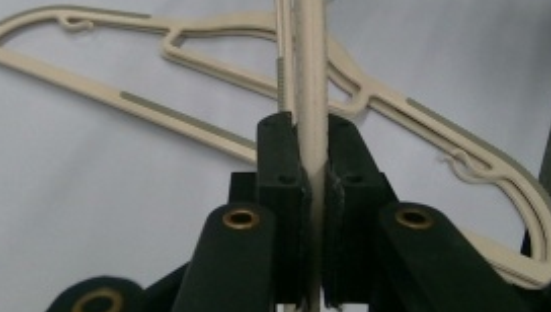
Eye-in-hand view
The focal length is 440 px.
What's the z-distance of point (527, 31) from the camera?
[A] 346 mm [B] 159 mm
A
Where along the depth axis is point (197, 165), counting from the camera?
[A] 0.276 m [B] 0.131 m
A
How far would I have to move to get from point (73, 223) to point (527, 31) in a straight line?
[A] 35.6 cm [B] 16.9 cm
A
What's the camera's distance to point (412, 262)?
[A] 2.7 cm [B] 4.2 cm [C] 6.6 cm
C
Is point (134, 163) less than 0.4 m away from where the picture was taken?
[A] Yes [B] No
A
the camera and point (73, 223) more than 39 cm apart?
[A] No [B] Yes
A
